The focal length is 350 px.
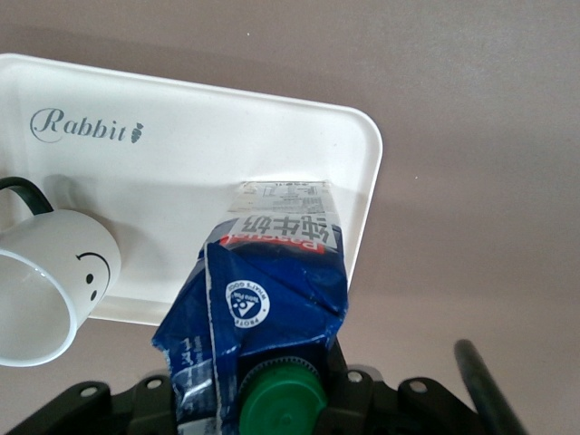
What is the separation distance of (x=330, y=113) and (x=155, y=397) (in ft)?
0.74

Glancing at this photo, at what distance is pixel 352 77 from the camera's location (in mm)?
266

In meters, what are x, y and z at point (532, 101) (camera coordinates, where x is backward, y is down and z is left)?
(-0.275, -0.093, -0.190)

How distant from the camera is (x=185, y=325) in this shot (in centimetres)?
11.9

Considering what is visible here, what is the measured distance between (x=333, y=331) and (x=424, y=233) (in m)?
0.22

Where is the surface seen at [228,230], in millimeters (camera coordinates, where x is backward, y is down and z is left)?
(-157, 5, 28)

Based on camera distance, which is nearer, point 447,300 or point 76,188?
point 76,188

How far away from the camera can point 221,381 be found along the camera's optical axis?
11.4cm

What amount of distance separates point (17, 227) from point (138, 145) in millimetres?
102

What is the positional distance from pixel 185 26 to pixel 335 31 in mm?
109

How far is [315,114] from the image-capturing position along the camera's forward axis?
0.27 metres

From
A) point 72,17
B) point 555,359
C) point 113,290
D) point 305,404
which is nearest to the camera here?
point 305,404

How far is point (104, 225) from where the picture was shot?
29.9cm

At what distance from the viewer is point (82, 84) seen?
10.20 inches

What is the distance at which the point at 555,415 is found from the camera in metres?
0.40

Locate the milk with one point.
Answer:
(272, 300)

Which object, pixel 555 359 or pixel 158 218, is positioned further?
pixel 555 359

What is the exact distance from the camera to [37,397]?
376 mm
